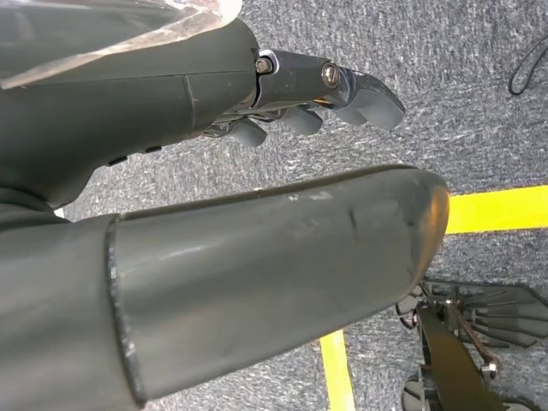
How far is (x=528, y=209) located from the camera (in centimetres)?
50.0

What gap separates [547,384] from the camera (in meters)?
0.517

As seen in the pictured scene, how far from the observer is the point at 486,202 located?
0.533 m

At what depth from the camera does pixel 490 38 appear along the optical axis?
0.500 m

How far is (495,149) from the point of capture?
515mm

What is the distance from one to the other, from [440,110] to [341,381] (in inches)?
22.17

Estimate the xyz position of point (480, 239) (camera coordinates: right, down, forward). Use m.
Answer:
(0.319, 0.052, 0.546)

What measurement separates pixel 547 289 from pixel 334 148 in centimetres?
40.9

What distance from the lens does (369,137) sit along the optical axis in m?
0.639

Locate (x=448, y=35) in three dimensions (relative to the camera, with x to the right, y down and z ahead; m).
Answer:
(0.260, -0.254, 0.533)

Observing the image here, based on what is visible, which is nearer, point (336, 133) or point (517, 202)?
point (517, 202)

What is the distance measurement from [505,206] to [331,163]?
0.304 m

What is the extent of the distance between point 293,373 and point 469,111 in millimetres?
652

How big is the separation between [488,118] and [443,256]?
224 millimetres

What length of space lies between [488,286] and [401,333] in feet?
0.614

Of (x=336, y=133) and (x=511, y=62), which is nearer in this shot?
(x=511, y=62)

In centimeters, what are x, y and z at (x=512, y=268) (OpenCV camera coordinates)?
(35.7, 9.4, 52.4)

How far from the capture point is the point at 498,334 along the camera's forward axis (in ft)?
1.756

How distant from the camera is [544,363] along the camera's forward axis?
51.7 cm

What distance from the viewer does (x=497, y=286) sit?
53.6 cm
